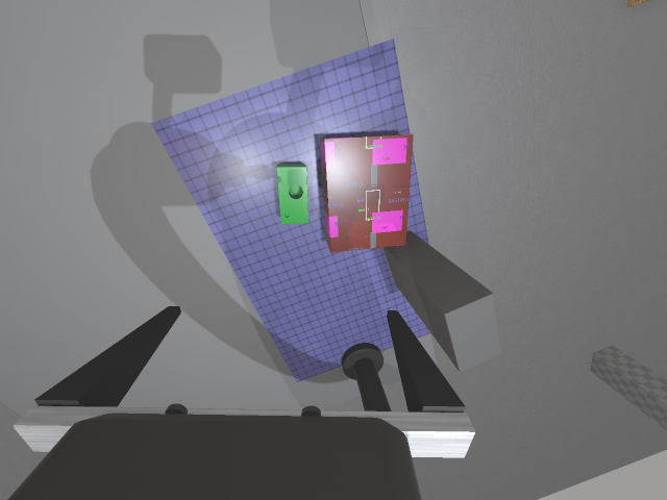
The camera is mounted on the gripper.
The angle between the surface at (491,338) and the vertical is 90 degrees.
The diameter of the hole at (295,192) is 20 mm.
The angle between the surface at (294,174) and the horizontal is 0 degrees.
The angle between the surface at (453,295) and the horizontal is 90 degrees.
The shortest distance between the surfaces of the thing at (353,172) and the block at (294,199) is 25 mm.
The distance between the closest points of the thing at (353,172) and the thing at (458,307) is 6 mm.
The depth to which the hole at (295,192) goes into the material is 24 mm.
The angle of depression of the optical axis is 65 degrees.
